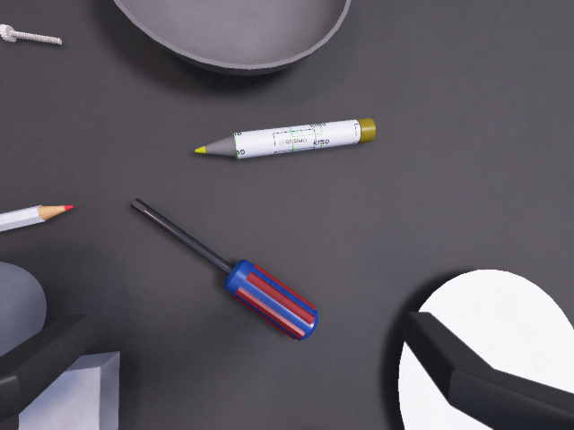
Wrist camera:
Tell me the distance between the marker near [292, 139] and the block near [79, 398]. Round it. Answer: ~20 centimetres
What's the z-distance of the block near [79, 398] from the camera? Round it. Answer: ~14 centimetres
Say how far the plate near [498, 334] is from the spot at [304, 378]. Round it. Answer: ~16 centimetres
